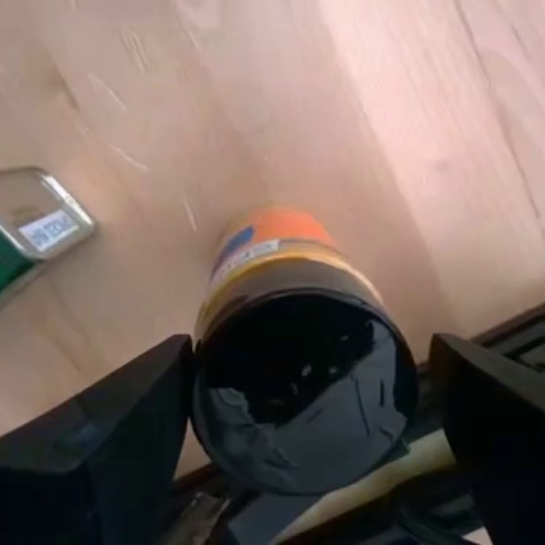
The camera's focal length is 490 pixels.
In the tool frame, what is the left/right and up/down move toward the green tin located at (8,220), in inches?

3.4 inches to the left and 0.8 inches up.

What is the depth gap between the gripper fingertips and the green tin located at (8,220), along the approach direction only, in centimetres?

4.2 centimetres.

